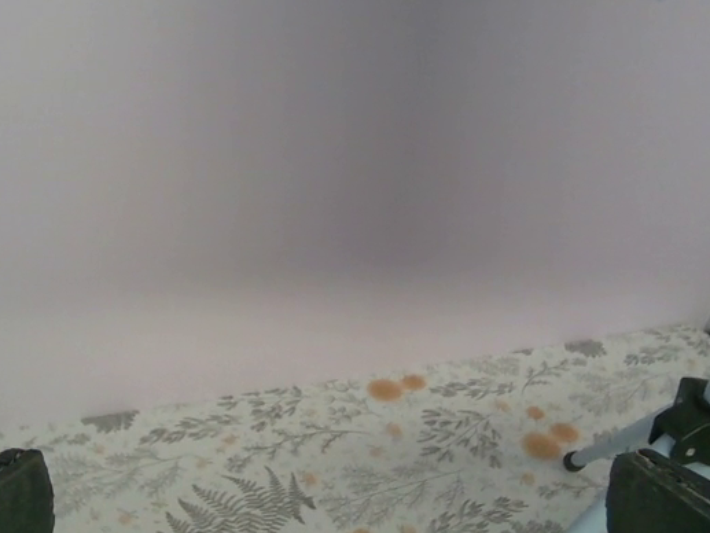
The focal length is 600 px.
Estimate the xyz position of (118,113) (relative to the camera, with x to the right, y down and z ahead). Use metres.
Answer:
(-0.202, -0.131, 0.494)

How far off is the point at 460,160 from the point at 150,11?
13.18 inches

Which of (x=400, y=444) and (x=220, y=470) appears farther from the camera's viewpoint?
(x=400, y=444)

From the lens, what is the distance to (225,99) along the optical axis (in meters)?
0.521

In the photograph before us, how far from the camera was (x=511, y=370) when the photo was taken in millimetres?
763

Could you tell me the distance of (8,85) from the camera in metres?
0.456

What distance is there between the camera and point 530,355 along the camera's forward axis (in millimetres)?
795

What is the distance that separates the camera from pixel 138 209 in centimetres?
53.9

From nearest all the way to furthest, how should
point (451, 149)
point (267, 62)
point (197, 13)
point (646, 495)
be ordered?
point (646, 495) → point (197, 13) → point (267, 62) → point (451, 149)

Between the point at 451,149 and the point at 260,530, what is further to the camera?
the point at 451,149

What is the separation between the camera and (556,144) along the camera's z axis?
66.9 cm

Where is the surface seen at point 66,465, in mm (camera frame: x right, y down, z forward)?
(-282, 194, 561)

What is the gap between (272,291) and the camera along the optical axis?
0.630 meters

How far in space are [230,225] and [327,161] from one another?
4.51 inches

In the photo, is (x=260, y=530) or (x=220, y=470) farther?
(x=220, y=470)

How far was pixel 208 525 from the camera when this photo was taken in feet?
1.702

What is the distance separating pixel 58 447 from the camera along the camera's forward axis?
0.582m

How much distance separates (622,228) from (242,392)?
1.675 feet

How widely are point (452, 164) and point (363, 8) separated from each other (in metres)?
0.187

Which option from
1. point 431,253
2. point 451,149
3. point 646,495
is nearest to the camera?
point 646,495

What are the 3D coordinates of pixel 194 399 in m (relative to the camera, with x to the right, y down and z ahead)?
(-0.182, 0.149, 0.660)

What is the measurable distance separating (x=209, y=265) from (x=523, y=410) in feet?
1.289

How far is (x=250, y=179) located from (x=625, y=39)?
1.370ft
